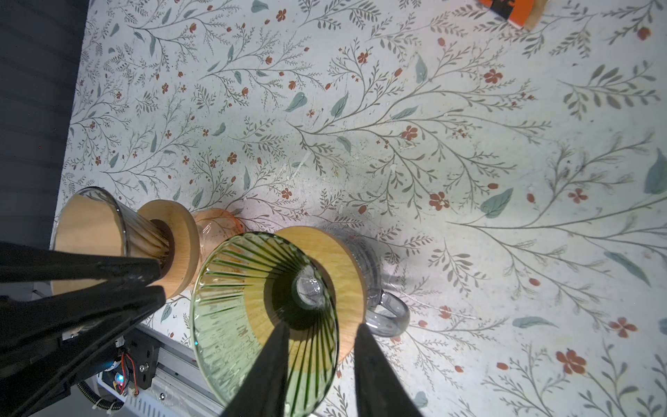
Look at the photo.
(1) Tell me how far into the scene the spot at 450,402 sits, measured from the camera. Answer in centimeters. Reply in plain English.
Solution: Measured from the camera, the spot at 450,402 is 22.8 cm away.
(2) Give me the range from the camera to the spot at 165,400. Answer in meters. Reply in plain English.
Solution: From the lens, the spot at 165,400 is about 0.354 m away.
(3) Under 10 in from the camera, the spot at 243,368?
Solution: Yes
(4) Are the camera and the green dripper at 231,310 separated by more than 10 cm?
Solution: Yes
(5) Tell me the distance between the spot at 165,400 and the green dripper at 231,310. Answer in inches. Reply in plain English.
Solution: Straight-line distance, the spot at 165,400 to the green dripper at 231,310: 13.2 in.
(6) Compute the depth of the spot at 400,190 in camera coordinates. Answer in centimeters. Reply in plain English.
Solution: The spot at 400,190 appears at a camera distance of 25.8 cm.
